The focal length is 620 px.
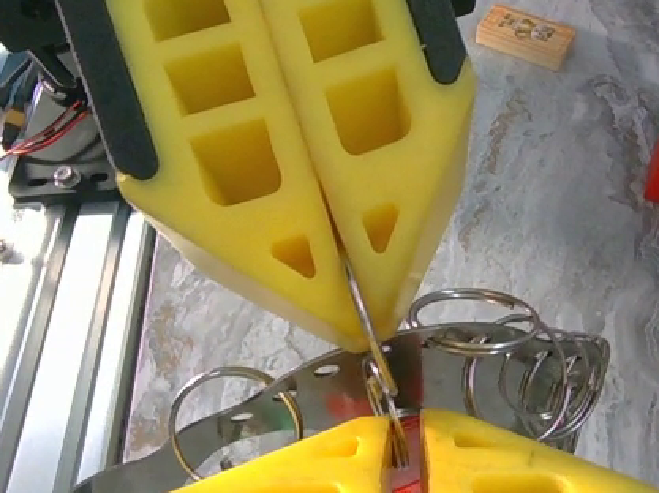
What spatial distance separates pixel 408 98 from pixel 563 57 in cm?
35.5

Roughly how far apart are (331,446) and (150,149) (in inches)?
1.80

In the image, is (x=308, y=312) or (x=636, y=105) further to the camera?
(x=636, y=105)

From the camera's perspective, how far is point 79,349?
320mm

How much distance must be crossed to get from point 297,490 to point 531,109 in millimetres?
341

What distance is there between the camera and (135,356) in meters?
0.32

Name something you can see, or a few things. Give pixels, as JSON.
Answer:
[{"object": "keyring", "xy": [446, 346]}, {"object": "red key", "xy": [406, 474]}]

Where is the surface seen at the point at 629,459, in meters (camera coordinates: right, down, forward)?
(0.129, 0.092, 0.258)

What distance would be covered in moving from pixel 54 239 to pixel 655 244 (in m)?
0.33

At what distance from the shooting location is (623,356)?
0.28 metres

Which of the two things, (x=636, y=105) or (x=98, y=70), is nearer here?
(x=98, y=70)

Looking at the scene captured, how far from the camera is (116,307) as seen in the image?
33.1 cm

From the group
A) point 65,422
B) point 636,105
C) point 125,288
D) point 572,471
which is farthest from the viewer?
point 636,105

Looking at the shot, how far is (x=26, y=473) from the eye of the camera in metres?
0.29

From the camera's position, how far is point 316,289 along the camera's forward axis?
0.274ft

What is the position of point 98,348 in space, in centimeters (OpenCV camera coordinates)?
(-11.2, 4.9, 31.9)

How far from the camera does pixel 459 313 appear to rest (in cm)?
30.4

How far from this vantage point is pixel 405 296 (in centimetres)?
8.7
